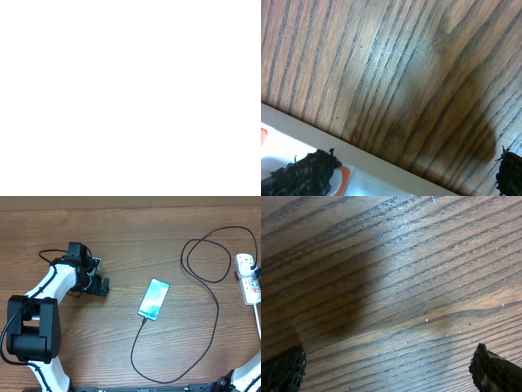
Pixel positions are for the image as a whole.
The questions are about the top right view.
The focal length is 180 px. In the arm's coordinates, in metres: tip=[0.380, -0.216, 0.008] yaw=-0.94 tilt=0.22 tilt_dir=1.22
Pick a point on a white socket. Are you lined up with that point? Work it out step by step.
White socket: pixel (283, 142)
Where the gripper would land: (420, 145)
Error right in the image ≈ -0.079 m
Error up in the image ≈ 0.006 m
Image right, in the arm's axes = (cos(yaw), sin(yaw)) = (cos(-0.94), sin(-0.94)) = (0.590, -0.808)
Image up, in the arm's axes = (-sin(yaw), cos(yaw)) = (0.808, 0.590)
Move = error right * image right + error up * image up = -0.079 * (0.590, -0.808) + 0.006 * (0.808, 0.590) = (-0.042, 0.067) m
Goal = tip + move = (0.380, -0.216) + (-0.042, 0.067) = (0.338, -0.149) m
Distance to move = sqrt((-0.042)^2 + 0.067^2) = 0.079 m
Lined up (within 0.02 m)? 0.079 >= 0.02, so no
